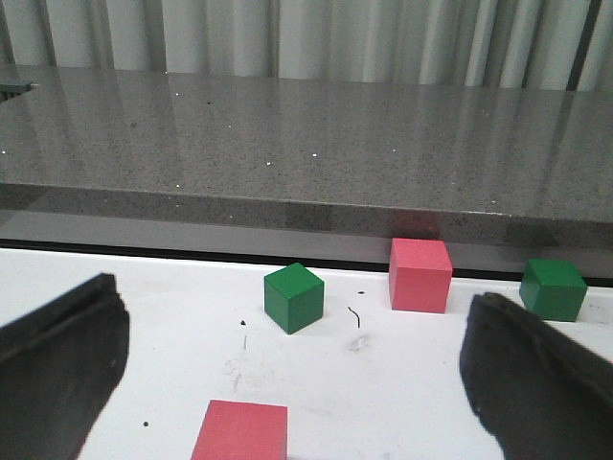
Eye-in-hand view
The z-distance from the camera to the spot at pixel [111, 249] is 63cm.
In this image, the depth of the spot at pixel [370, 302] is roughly 55cm.
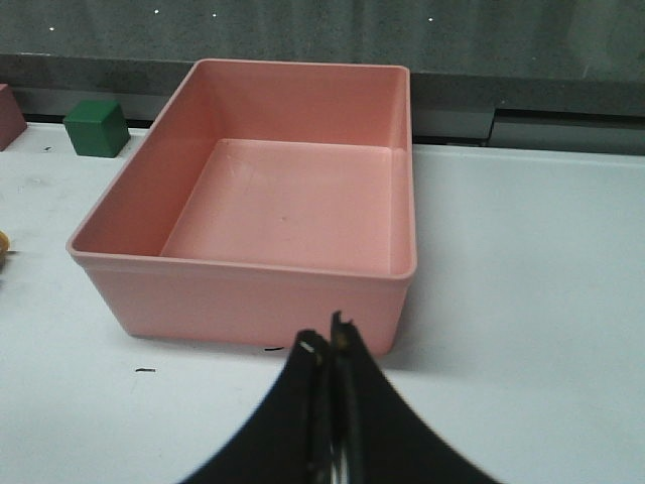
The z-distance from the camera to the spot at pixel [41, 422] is 36cm.
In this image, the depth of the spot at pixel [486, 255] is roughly 48cm.
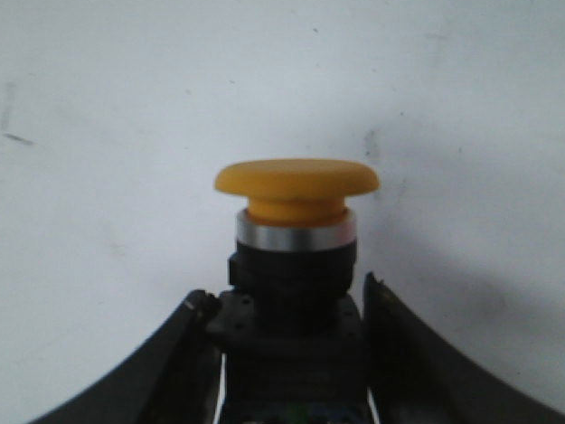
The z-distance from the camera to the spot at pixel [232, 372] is 9cm.
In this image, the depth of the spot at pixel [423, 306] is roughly 20cm.
